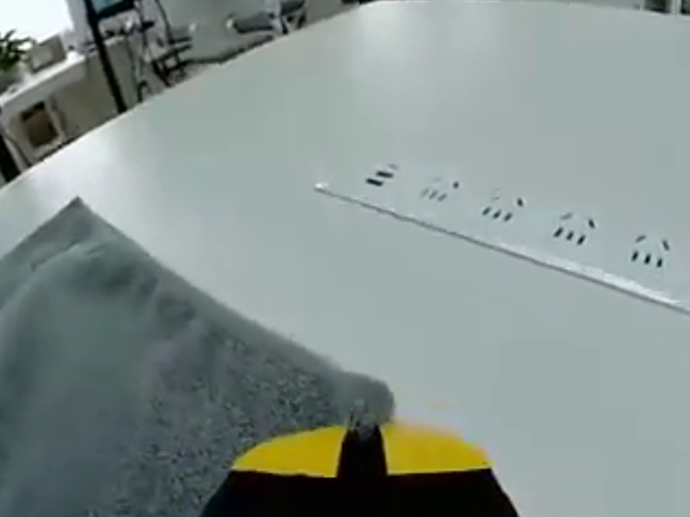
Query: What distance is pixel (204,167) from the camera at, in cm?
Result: 36.6 centimetres
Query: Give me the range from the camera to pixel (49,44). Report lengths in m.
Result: 2.263 metres
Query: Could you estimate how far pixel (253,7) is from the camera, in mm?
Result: 2827 millimetres
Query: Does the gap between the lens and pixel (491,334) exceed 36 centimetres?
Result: no
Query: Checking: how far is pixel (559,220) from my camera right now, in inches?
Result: 8.7 inches
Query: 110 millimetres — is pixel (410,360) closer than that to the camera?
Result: no
